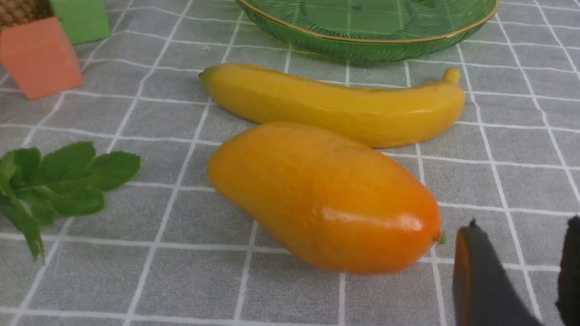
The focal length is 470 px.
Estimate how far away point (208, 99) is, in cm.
33.0
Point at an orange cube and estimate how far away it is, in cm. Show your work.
Location: (38, 54)
Endpoints: (28, 23), (49, 94)
Size in the image = √((49 − 28)² + (94 − 23)²) = 74 px
Actual size ≈ 4.7 cm
Distance = focal length × actual size ÷ size in the image = 470 × 4.7 ÷ 74 = 29.9 cm
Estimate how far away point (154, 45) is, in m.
0.375
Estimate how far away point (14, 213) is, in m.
0.230
